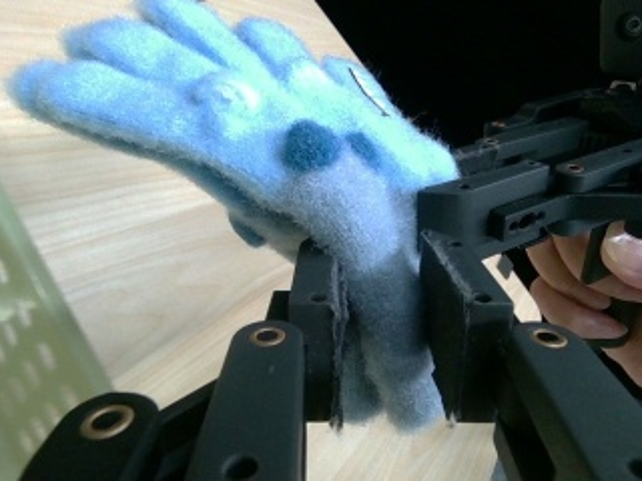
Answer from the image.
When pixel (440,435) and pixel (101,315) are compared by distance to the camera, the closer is pixel (101,315).
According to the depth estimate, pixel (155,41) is 9.5 cm from the camera.
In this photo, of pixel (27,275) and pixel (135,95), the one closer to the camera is pixel (135,95).
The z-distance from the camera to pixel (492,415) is 6.6 cm.
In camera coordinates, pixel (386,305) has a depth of 8.3 cm.
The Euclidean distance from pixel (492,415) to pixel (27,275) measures 12.8 cm.
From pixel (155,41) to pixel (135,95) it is 1.8 cm.
